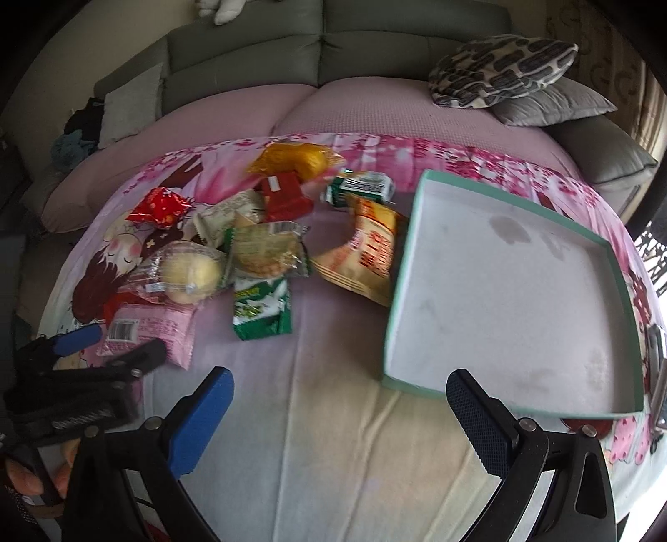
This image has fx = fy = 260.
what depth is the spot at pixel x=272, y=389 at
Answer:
0.172 m
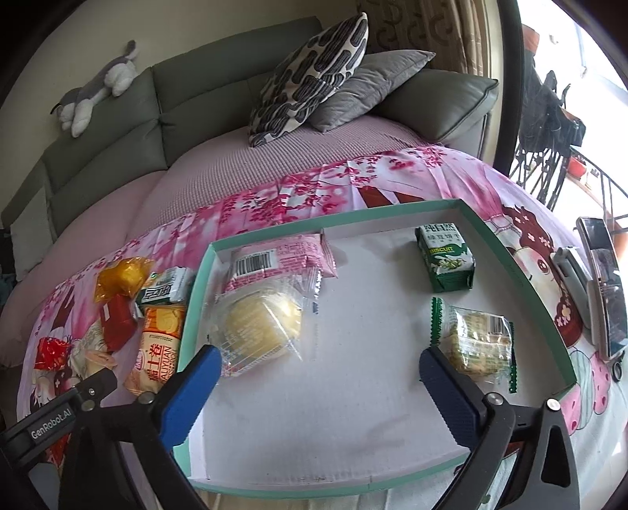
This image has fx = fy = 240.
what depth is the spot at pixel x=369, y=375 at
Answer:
0.160 m
